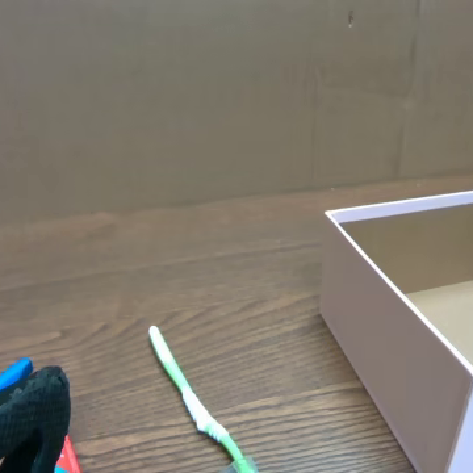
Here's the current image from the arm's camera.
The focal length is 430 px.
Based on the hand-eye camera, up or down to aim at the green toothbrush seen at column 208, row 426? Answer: down
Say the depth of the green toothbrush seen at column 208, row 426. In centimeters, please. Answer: 28 cm
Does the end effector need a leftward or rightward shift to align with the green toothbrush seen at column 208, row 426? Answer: left
